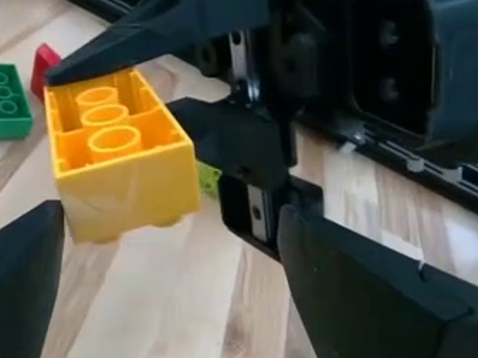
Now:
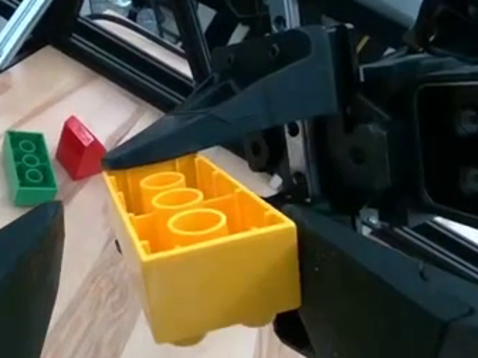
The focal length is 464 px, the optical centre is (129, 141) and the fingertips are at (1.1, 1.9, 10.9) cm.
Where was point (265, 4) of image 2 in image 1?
out of view
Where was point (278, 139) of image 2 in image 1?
[225, 47]
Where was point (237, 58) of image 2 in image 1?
out of view
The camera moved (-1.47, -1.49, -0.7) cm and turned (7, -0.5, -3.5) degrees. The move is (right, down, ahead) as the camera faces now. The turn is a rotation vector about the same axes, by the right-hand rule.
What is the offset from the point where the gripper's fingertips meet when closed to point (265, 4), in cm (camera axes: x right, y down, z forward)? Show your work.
Same point in image 1: out of view, so can't triangulate
Depth ≈ 19.3 cm
Right of the camera = (x − centre x) × depth / focal length = (265 − 129) × 19.3 / 464 = 5.7 cm
Down from the camera = (y − centre y) × depth / focal length = (4 − 141) × 19.3 / 464 = -5.7 cm
From the fingertips = (right, down, depth) − fingertips = (5.7, -5.7, 19.3) − (1.1, 1.9, 10.9) = (4.6, -7.6, 8.4) cm
Would the fingertips close on that exact spot? no
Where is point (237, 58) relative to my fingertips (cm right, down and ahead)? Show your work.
Same point in image 1: out of view, so can't triangulate
Depth ≈ 18.0 cm
Right of the camera = (x − centre x) × depth / focal length = (237 − 129) × 18.0 / 464 = 4.2 cm
Down from the camera = (y − centre y) × depth / focal length = (58 − 141) × 18.0 / 464 = -3.2 cm
From the fingertips = (right, down, depth) − fingertips = (4.2, -3.2, 18.0) − (1.1, 1.9, 10.9) = (3.1, -5.1, 7.1) cm
Would the fingertips close on that exact spot? no
